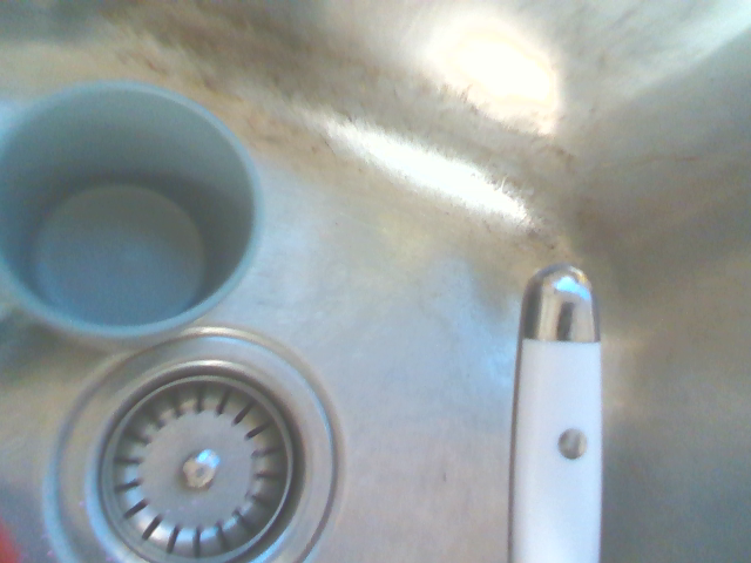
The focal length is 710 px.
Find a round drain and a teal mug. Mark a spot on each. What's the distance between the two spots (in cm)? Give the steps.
Round drain: pixel (200, 463), depth ≈ 31.4 cm
Teal mug: pixel (117, 210), depth ≈ 32.2 cm
Offset in the image plane ≈ 11.9 cm
Depth offset = 32.2 − 31.4 = 0.8 cm
Distance = √(offset in the image plane² + depth offset²) = √(11.9² + 0.8²) = 11.9 cm
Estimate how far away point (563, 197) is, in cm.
38.5
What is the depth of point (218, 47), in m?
0.35
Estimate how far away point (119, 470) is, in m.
0.30
